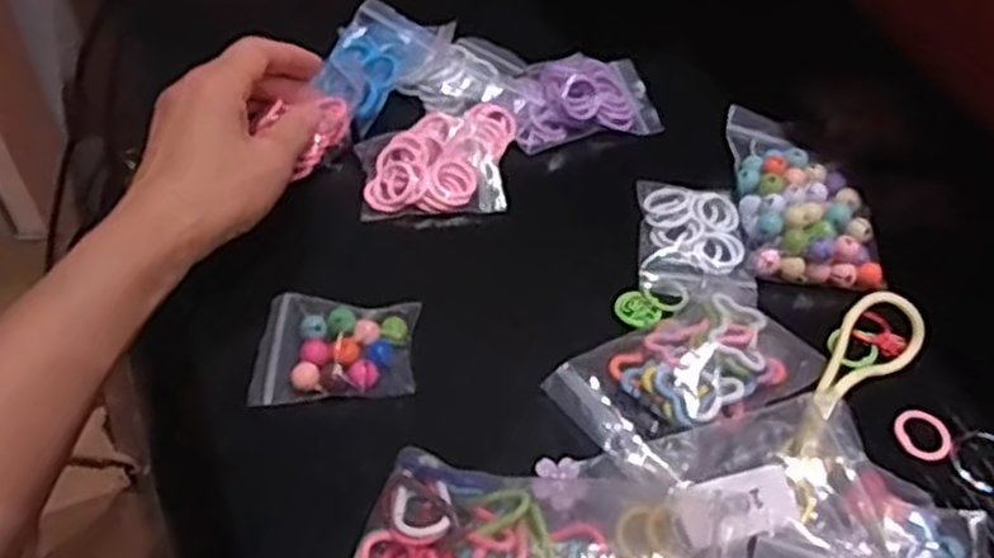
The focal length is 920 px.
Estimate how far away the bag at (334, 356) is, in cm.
43.1
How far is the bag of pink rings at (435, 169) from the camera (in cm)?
51.0
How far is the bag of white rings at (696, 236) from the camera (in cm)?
48.6
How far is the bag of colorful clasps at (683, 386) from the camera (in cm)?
42.7
